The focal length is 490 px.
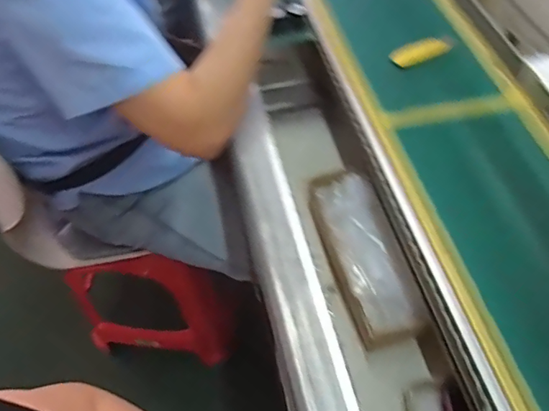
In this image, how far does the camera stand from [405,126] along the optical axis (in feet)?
1.873

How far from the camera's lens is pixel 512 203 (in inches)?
20.88

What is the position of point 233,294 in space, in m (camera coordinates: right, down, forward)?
(-0.095, 0.208, 1.147)

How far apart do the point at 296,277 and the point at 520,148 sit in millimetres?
301

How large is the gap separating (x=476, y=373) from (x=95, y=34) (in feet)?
1.519

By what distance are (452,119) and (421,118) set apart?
0.116ft

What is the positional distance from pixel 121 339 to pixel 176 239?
0.485m

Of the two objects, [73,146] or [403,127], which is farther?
[73,146]

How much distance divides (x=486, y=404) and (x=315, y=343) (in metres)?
0.149

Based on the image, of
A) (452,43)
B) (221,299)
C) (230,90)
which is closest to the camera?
(230,90)

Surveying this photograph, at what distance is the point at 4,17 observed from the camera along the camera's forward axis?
0.475 metres

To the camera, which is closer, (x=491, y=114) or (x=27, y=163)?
(x=491, y=114)

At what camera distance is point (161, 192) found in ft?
2.488

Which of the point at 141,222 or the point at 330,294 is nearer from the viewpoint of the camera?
the point at 330,294

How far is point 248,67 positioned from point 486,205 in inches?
11.99

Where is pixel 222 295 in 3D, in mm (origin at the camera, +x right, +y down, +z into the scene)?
(-120, 209, 1143)

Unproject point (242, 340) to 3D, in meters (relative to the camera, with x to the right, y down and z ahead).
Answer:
(-0.076, 0.320, 1.164)

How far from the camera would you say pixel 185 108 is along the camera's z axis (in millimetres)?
512

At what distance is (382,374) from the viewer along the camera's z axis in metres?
0.525

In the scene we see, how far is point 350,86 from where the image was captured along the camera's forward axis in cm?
61.3

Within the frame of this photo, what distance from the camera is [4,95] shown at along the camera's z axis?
592 millimetres

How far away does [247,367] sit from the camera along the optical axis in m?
1.157

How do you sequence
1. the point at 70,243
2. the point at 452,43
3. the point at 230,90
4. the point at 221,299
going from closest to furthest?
the point at 230,90 < the point at 452,43 < the point at 70,243 < the point at 221,299
